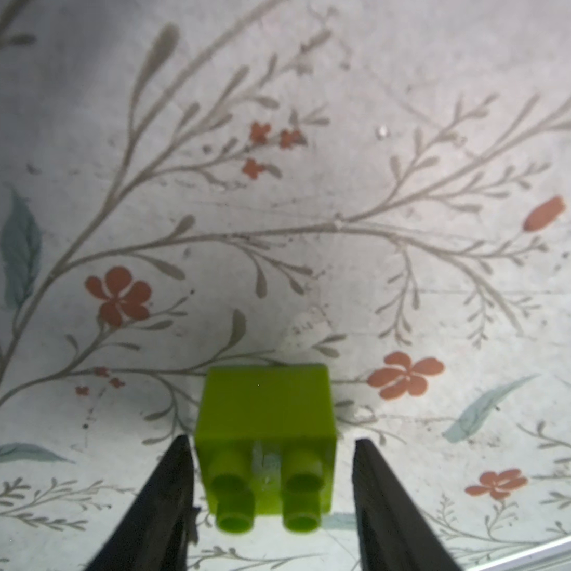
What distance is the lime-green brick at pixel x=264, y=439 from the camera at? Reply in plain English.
The lime-green brick at pixel x=264, y=439 has a depth from the camera of 0.075 m.

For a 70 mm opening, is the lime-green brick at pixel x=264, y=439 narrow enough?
yes

